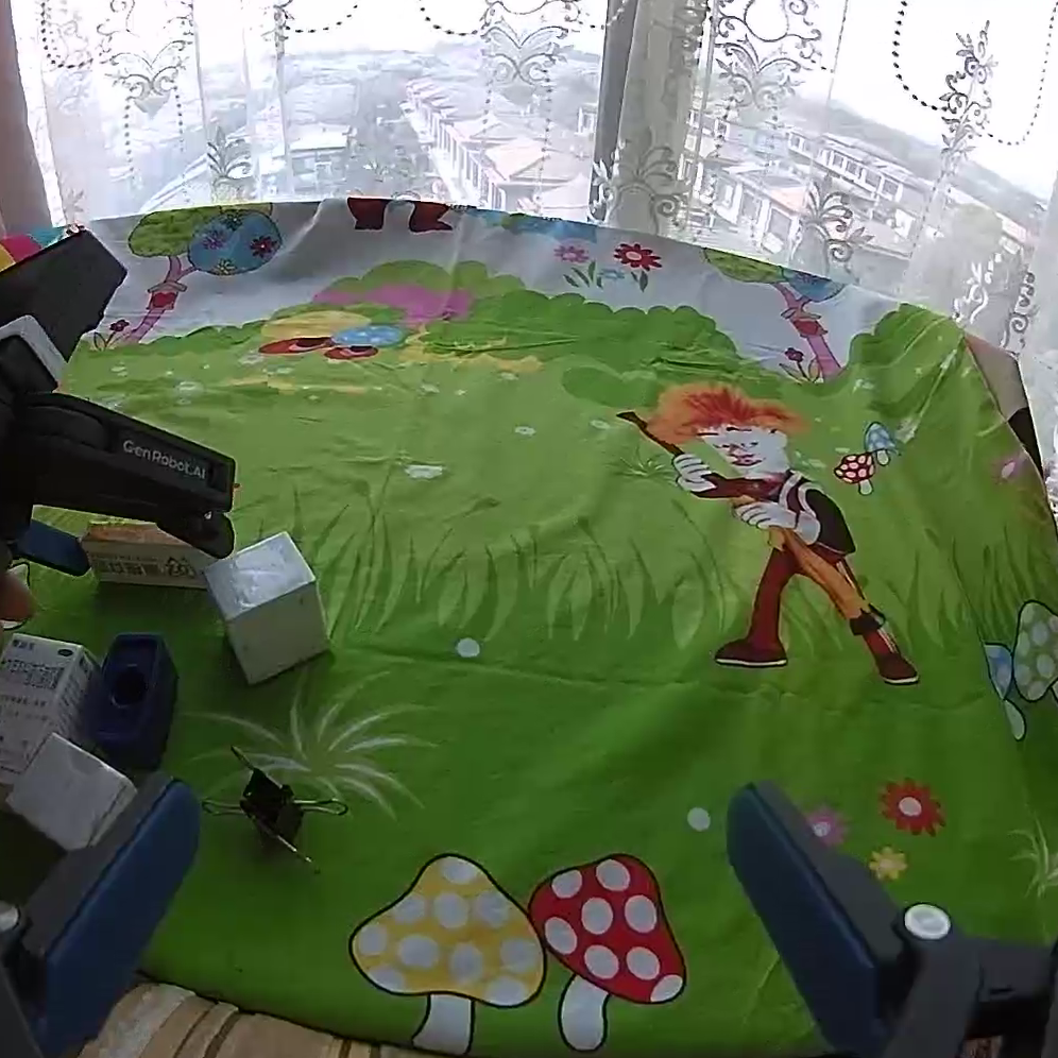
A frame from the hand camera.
Could you tell me whether the cube box would fit into a gap 80 mm wide? Answer in JSON.
=> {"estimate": true}
Based on this photo, what's the distance between the sharpener at 129,694 and the cube box at 272,619? I need it in millimetres. Answer in JSON.
=> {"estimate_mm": 70}
Depth to the cube box, please. I need it in millimetres. Answer in JSON.
=> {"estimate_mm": 247}
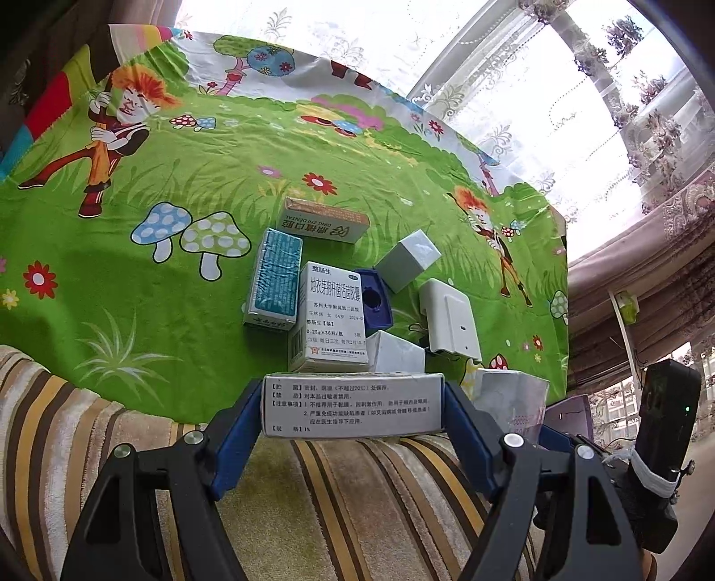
Could you tell me whether the teal box at 272,281 would fit into a gap 50 mm wide? Answer in JSON.
=> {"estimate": true}
Based on this photo, what's the distance between the teal box at 272,281 and the white medicine box at 353,404? I need it in millimetres. Answer in JSON.
=> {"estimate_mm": 104}
Depth to the white medicine box at 353,404, please. I need it in millimetres. Answer in JSON.
=> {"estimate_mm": 99}
